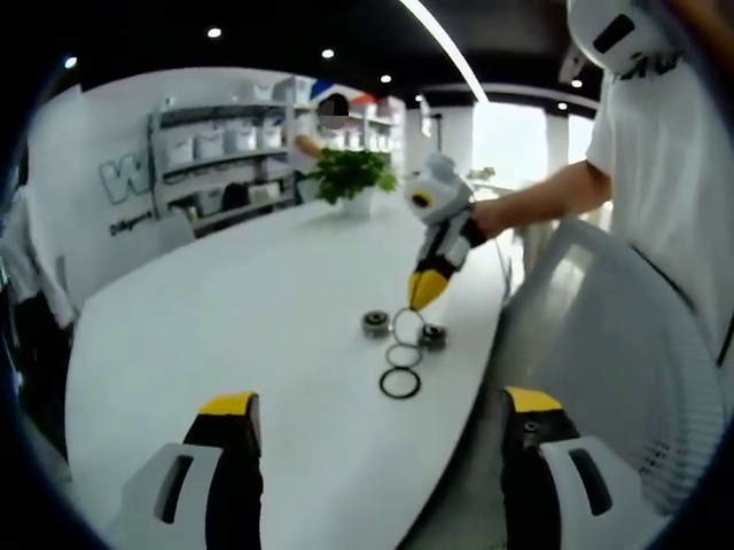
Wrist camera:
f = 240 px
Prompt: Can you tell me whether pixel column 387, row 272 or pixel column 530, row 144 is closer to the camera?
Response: Pixel column 387, row 272

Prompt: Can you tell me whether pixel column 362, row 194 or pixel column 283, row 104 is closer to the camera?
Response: Pixel column 362, row 194

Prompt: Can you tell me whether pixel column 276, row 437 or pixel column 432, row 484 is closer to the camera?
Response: Pixel column 432, row 484

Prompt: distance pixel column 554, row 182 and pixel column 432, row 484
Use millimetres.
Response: 399 mm

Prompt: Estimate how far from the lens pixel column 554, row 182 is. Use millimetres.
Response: 266 mm

